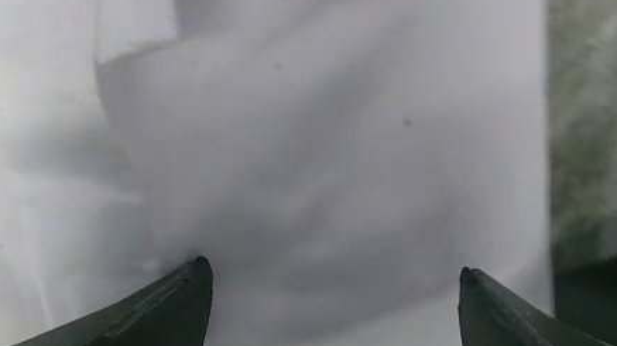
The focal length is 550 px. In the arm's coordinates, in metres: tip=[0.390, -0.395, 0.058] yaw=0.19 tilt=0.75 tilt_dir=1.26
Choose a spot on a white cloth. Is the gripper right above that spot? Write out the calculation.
White cloth: at (318, 41)
Going straight down, the gripper lands at: (303, 250)
Gap right in the picture: about 0.005 m
Gap up in the picture: about 0.062 m
Picture right, in the arm's axes = (cos(yaw), sin(yaw)) = (cos(0.19), sin(0.19)) = (0.982, 0.189)
Picture up, in the arm's axes = (-sin(yaw), cos(yaw)) = (-0.189, 0.982)
Move = gap right * picture right + gap up * picture up = 0.005 * (0.982, 0.189) + 0.062 * (-0.189, 0.982) = (-0.007, 0.062) m
Target = tip + move = (0.390, -0.395) + (-0.007, 0.062) = (0.383, -0.333) m
Distance to move = sqrt((-0.007)^2 + 0.062^2) = 0.062 m
Lined up (within 0.02 m)? 0.062 >= 0.02, so no
